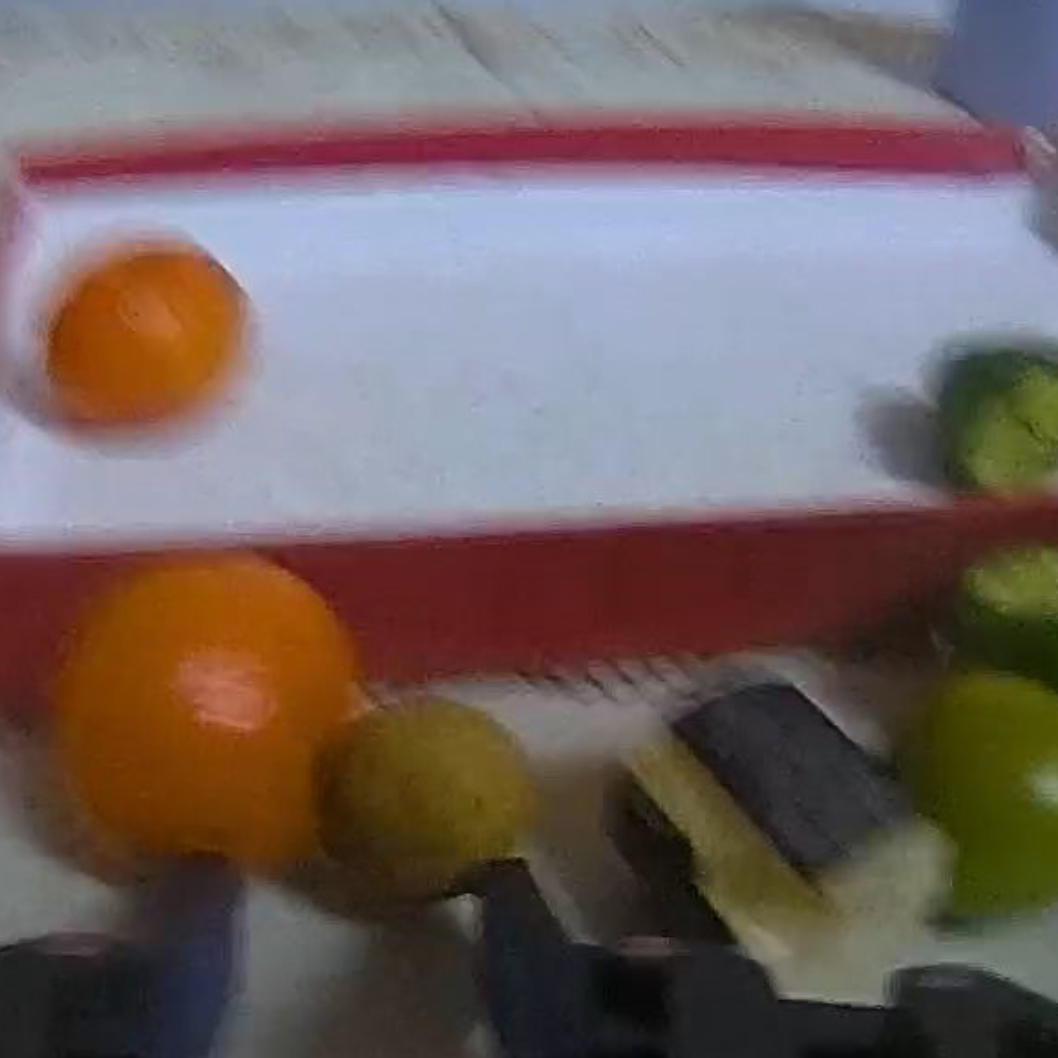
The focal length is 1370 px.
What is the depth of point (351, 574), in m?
0.199
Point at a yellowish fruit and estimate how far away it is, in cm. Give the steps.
Position in the image: (423, 784)
Opposite edges: (327, 853), (512, 738)
Apparent span = √((512 - 327)² + (853 - 738)²) = 218 px
Actual span ≈ 2.7 cm
Depth = focal length · actual span / apparent span = 1370 · 2.7 / 218 = 17.0 cm
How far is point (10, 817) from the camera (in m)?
0.194
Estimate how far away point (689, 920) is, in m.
0.164
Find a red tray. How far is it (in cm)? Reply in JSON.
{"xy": [576, 388], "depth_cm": 29.9}
